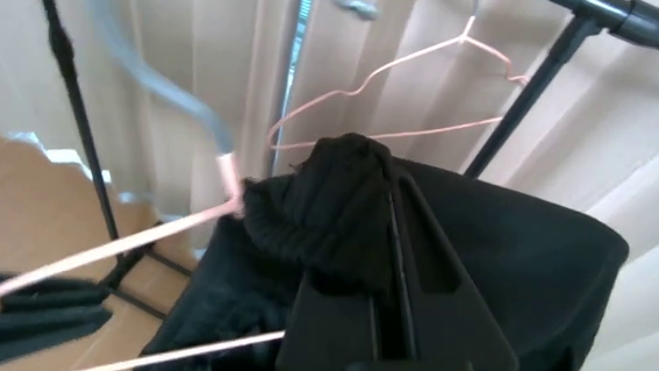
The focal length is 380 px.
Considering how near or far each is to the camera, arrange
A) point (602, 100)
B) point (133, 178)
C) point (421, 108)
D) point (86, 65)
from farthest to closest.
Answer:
point (133, 178), point (86, 65), point (421, 108), point (602, 100)

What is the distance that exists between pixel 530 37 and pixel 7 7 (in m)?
1.16

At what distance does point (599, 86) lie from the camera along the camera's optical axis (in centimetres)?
53.5

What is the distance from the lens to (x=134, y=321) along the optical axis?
3.834 ft

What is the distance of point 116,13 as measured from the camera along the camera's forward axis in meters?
0.79

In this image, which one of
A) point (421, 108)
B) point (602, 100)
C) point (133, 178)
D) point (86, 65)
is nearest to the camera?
point (602, 100)

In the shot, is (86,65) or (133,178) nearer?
(86,65)

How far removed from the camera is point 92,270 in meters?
1.23

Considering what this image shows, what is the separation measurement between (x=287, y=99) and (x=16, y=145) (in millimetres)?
1358

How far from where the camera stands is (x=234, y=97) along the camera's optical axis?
0.86 meters

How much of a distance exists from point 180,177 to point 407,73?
2.636ft

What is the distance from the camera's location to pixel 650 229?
24.88 inches

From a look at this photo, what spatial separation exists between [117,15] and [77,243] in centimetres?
87.0

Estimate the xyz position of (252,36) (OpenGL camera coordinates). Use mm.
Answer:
(-147, 285, -727)

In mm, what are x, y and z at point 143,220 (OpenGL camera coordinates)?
(-697, -132, -1418)

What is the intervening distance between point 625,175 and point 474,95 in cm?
27.8

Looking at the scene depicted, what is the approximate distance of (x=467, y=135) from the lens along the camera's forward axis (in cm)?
67.6

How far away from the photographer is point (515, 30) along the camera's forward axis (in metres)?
0.53

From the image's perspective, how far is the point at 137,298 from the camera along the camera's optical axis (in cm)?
121.8

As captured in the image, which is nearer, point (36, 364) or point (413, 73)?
point (413, 73)

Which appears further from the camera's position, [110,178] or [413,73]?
[110,178]

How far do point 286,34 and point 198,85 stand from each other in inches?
11.27

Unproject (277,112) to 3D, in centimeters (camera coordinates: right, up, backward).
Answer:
(-11.3, 15.8, -82.3)
